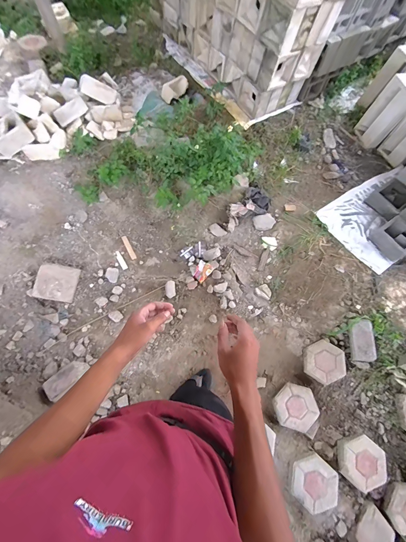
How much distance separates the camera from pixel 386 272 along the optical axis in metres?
1.511

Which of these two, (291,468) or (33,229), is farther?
(33,229)

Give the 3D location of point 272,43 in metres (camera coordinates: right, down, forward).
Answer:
(0.403, -1.325, 1.495)

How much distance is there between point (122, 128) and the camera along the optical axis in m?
1.720

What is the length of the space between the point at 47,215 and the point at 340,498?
6.836ft

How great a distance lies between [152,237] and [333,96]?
5.916ft

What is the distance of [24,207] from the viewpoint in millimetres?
1455

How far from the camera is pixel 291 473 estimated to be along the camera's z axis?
3.825 feet

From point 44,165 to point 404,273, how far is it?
2.259 meters

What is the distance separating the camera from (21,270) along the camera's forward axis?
4.670 feet

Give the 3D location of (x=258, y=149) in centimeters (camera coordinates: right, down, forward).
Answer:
(37.0, -80.4, 170.5)

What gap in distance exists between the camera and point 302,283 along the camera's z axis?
1521 millimetres

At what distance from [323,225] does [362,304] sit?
20.44 inches

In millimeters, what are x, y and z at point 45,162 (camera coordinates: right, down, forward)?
(-966, -663, 1578)

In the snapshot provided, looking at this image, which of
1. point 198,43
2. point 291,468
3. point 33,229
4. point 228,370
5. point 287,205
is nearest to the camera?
point 228,370

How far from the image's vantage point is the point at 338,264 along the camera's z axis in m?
1.526

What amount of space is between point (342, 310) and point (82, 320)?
1449 millimetres

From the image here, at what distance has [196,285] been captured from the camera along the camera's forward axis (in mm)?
1570

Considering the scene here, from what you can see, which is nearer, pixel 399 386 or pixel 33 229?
pixel 399 386

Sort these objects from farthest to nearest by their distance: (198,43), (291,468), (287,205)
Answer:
(198,43) > (287,205) > (291,468)

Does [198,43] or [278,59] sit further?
[198,43]

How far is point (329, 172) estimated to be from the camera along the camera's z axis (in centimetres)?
180.4

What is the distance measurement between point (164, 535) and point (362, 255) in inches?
66.99
